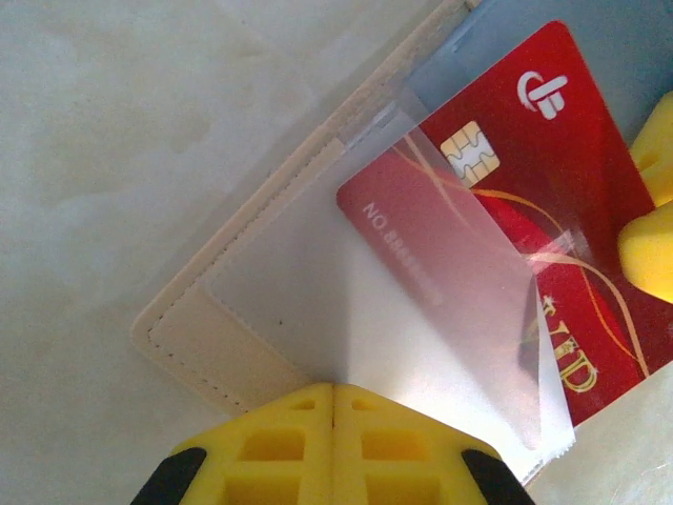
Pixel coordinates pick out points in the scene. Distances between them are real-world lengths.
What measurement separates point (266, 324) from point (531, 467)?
8.2 cm

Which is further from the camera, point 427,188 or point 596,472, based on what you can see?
point 596,472

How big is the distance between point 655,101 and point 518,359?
76 millimetres

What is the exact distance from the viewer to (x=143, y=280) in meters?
0.082

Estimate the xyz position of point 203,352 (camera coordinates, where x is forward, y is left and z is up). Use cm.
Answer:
(8.7, 2.7, -2.0)

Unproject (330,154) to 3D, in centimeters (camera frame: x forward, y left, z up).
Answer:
(8.9, 0.0, 2.2)

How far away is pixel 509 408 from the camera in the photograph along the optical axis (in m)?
0.102

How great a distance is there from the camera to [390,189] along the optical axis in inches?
3.29

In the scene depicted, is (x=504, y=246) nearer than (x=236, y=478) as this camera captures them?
No

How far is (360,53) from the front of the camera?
0.291ft

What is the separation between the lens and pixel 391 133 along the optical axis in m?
0.091

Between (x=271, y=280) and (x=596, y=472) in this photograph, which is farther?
(x=596, y=472)

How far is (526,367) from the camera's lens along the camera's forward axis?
0.321 ft

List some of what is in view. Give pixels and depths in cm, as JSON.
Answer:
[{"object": "tan card holder", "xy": [210, 342], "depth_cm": 8.7}, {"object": "red credit card", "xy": [526, 179], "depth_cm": 8.3}]

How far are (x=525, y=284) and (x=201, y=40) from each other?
84 millimetres

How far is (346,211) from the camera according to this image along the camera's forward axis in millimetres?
85

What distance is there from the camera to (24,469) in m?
0.080

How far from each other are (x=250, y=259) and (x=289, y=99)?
0.034 meters
